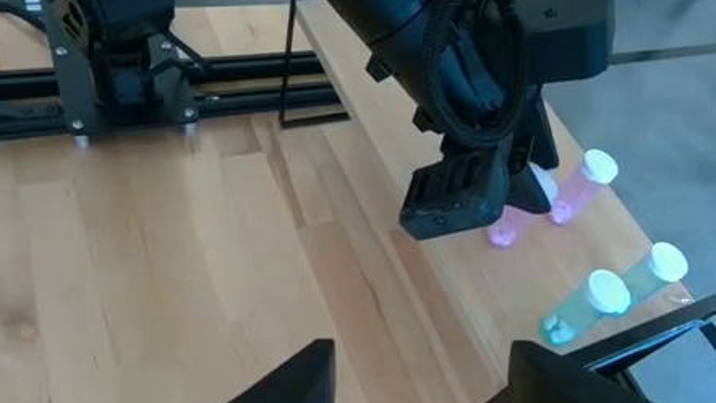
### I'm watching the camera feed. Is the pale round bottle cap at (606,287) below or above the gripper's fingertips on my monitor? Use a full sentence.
In the image, the pale round bottle cap at (606,287) is above the gripper's fingertips.

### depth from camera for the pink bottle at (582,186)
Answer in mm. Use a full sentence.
Along the camera's viewing axis, the pink bottle at (582,186) is 388 mm out.

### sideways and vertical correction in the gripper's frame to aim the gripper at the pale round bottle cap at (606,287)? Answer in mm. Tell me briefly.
Shift 134 mm to the right and 61 mm down.

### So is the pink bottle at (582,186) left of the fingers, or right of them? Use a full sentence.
Compared with the jaws, the pink bottle at (582,186) is off to the right.

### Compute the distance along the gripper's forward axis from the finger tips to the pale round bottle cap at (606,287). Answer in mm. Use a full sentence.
The approach depth from the fingertips to the pale round bottle cap at (606,287) is about 203 mm.

